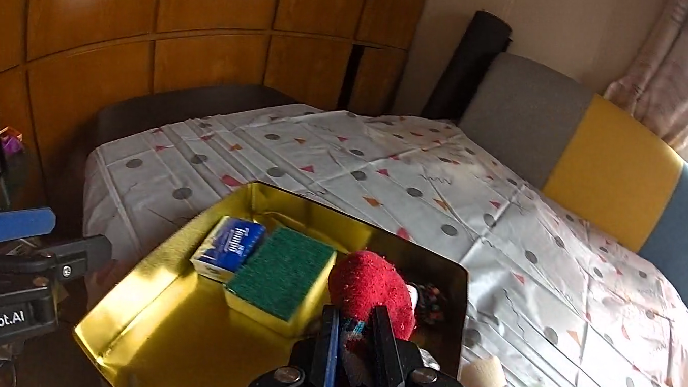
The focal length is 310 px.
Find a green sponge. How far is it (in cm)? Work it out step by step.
Location: (279, 289)
Endpoints: (247, 261), (323, 298)
Apparent size = sqrt((323 - 247)**2 + (298 - 261)**2) = 85 px
Actual size ~ 8.1 cm
Depth = focal length * actual size / apparent size = 310 * 8.1 / 85 = 29.5 cm
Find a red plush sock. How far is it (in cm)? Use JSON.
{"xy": [364, 281], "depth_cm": 12.7}
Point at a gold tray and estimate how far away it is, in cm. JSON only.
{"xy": [164, 334], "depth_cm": 23.4}
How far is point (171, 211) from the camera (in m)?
0.357
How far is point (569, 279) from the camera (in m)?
0.480
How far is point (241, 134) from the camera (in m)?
0.562
